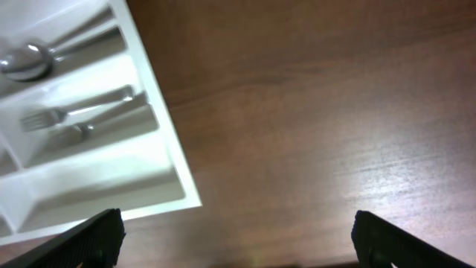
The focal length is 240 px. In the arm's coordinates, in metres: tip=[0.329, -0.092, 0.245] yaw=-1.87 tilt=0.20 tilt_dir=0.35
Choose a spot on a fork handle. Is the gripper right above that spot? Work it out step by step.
Fork handle: at (123, 94)
Going straight down, the gripper lands at: (259, 109)
Error right in the picture ≈ -0.202 m
Error up in the picture ≈ 0.019 m
Picture right, in the arm's axes = (cos(yaw), sin(yaw)) = (cos(-1.87), sin(-1.87)) = (-0.295, -0.956)
Picture up, in the arm's axes = (-sin(yaw), cos(yaw)) = (0.956, -0.295)
Move = error right * picture right + error up * picture up = -0.202 * (-0.295, -0.956) + 0.019 * (0.956, -0.295) = (0.078, 0.188) m
Goal = tip + move = (0.329, -0.092) + (0.078, 0.188) = (0.407, 0.096) m
Distance to move = sqrt(0.078^2 + 0.188^2) = 0.204 m
Lined up (within 0.02 m)? 0.204 >= 0.02, so no
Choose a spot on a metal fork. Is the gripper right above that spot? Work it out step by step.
Metal fork: at (42, 118)
Going straight down, the gripper lands at: (259, 109)
Error right in the picture ≈ -0.350 m
Error up in the picture ≈ -0.022 m
Picture right, in the arm's axes = (cos(yaw), sin(yaw)) = (cos(-1.87), sin(-1.87)) = (-0.295, -0.956)
Picture up, in the arm's axes = (-sin(yaw), cos(yaw)) = (0.956, -0.295)
Move = error right * picture right + error up * picture up = -0.350 * (-0.295, -0.956) + (-0.022) * (0.956, -0.295) = (0.082, 0.341) m
Goal = tip + move = (0.329, -0.092) + (0.082, 0.341) = (0.411, 0.249) m
Distance to move = sqrt(0.082^2 + 0.341^2) = 0.351 m
Lined up (within 0.02 m)? 0.351 >= 0.02, so no
